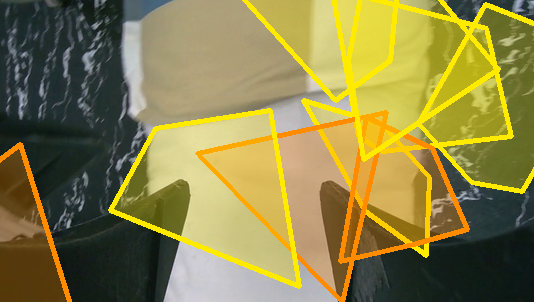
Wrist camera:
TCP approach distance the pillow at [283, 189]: 1.7 inches
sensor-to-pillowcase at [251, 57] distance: 7.9 inches
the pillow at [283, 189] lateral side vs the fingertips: Right
